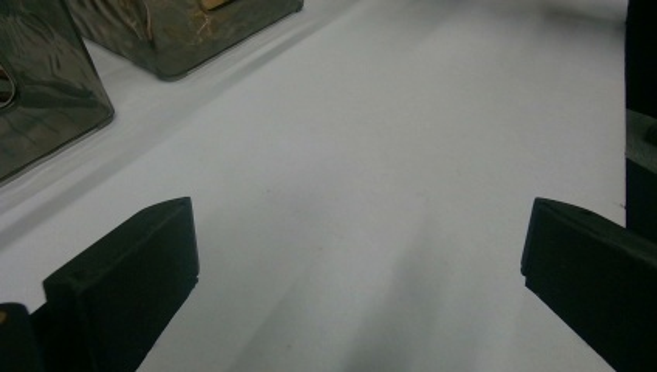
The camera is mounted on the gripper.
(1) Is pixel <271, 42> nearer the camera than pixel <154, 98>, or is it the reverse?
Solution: pixel <154, 98>
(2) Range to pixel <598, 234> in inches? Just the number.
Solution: 2.5
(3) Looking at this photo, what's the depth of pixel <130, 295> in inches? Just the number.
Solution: 2.5
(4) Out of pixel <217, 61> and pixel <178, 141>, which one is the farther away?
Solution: pixel <217, 61>
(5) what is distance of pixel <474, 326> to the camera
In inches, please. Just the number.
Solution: 5.3
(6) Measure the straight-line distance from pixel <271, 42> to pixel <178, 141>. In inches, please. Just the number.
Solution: 4.6
